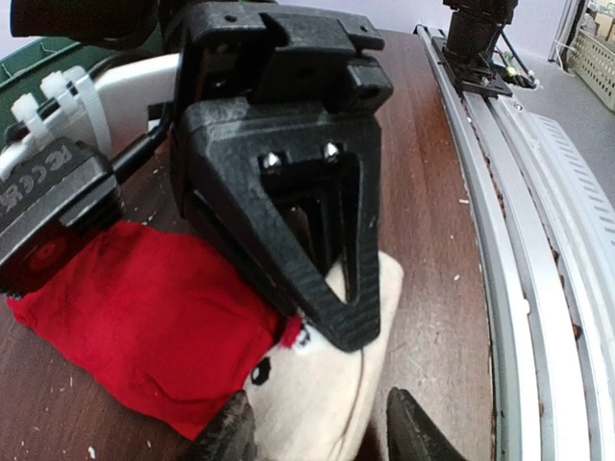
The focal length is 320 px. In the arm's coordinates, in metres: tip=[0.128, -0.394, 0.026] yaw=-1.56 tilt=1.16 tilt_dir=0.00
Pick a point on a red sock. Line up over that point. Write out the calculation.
Red sock: pixel (148, 311)
Going straight down, the gripper lands at: (319, 404)
Offset right in the image: about -0.071 m
Offset up in the image: about 0.033 m
Image right, in the arm's axes = (cos(yaw), sin(yaw)) = (cos(-1.56), sin(-1.56)) = (0.011, -1.000)
Image up, in the arm's axes = (-sin(yaw), cos(yaw)) = (1.000, 0.011)
Move = offset right * image right + offset up * image up = -0.071 * (0.011, -1.000) + 0.033 * (1.000, 0.011) = (0.032, 0.071) m
Goal = tip + move = (0.128, -0.394) + (0.032, 0.071) = (0.160, -0.323) m
Length of the move = sqrt(0.032^2 + 0.071^2) = 0.078 m
Lined up to begin with (within 0.02 m)? 0.078 >= 0.02, so no
